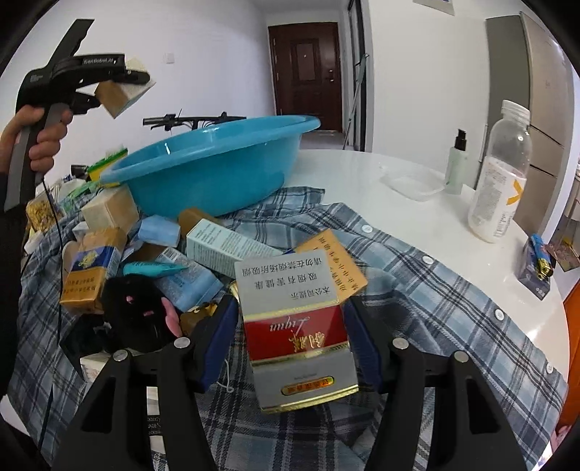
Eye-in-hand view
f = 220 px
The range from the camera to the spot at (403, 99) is 1101 mm.
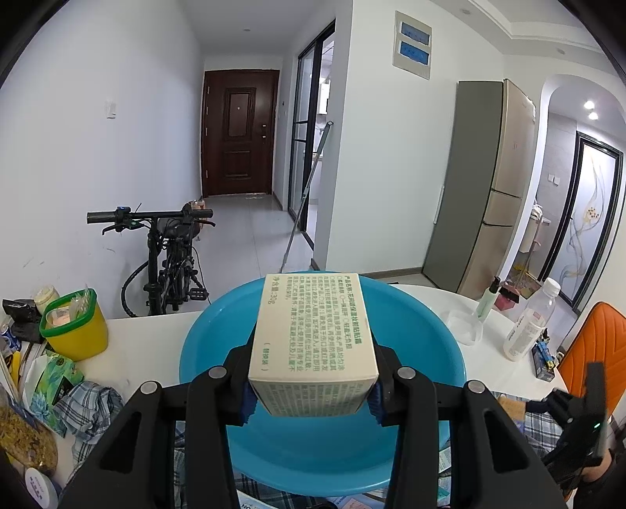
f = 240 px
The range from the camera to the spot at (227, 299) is 337 mm.
